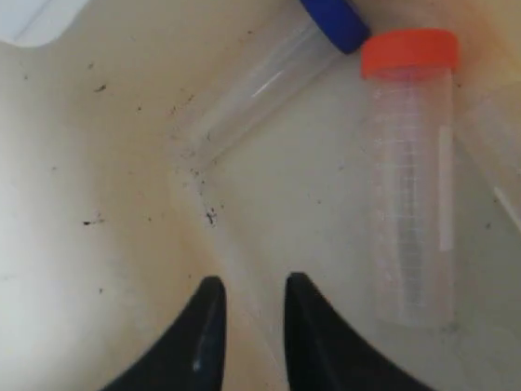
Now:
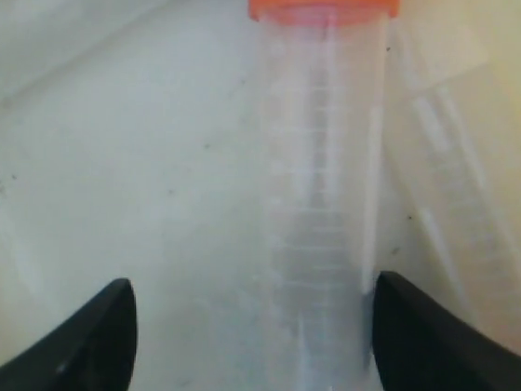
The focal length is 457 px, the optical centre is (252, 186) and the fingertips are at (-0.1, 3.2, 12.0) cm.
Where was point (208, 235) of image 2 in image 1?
[347, 228]
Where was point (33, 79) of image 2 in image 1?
[231, 143]
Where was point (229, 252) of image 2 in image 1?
[362, 238]
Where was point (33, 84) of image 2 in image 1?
[231, 146]
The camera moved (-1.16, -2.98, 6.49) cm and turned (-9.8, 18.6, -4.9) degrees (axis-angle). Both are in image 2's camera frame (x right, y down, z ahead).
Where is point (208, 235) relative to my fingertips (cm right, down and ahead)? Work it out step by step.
Match in image 1: (347, 228)
Lens distortion: small
With the camera's turn undone = (347, 228) rotated by (9.8, -18.6, 4.9) degrees = (196, 151)
Shift in y = 151 - 235 = -84 px
Pixels from centre = 151 - 186 = -35 px
Depth = (focal length * move down - pixels from centre * move ahead) / shift = (457 * (-2.98) - (-35) * 6.49) / (-84) = (-1361.86 - (-227.15)) / (-84) = -1134.71 / (-84) = 13.5 cm
Right of the camera = (x - centre x) * depth / focal length = (208 - 252) * 13.5 / 457 = -1.3 cm
Down from the camera = (y - centre y) * depth / focal length = (235 - 186) * 13.5 / 457 = 1.4 cm
Offset = (right, down, depth) - fingertips = (-1.3, 1.4, 13.5) - (-0.1, 3.2, 12.0) = (-1.2, -1.8, 1.5) cm
Between the fingers? no
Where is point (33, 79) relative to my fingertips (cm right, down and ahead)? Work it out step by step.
Match in image 1: (231, 143)
Lens distortion: too large to triangulate
Estimated depth: about 13.9 cm
Right of the camera = (x - centre x) * depth / focal length = (33 - 252) * 13.9 / 457 = -6.7 cm
Down from the camera = (y - centre y) * depth / focal length = (79 - 186) * 13.9 / 457 = -3.3 cm
Offset = (right, down, depth) - fingertips = (-6.7, -3.3, 13.9) - (-0.1, 3.2, 12.0) = (-6.6, -6.5, 1.9) cm
Between the fingers? no
